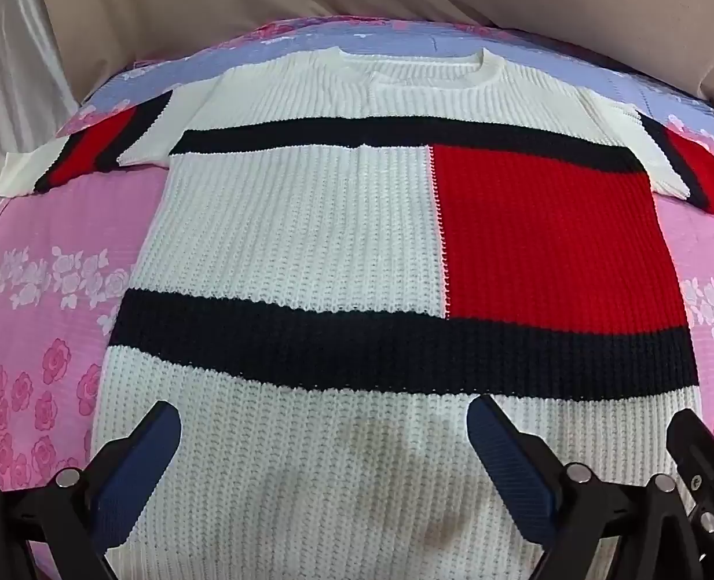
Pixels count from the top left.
distance from camera to the surface at [161, 147] - 12.1in.
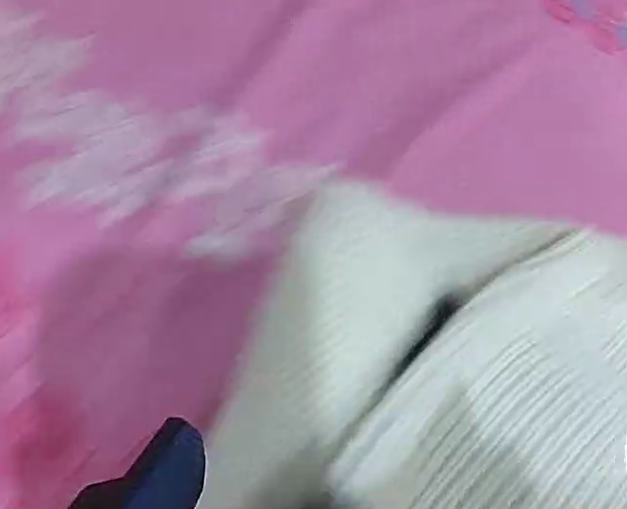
distance from camera to the surface at [351, 74] - 11.0in.
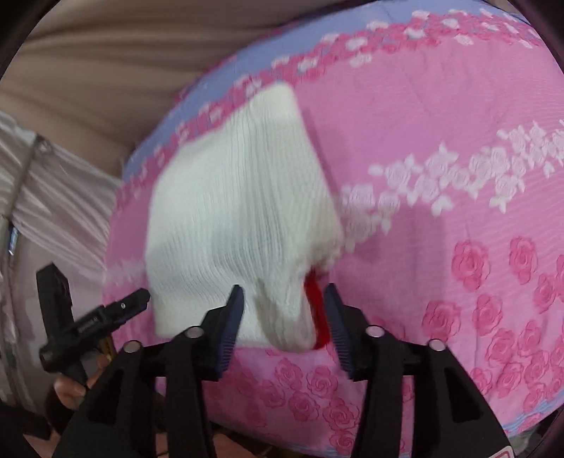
distance from camera to the surface at [371, 313] - 6.3in.
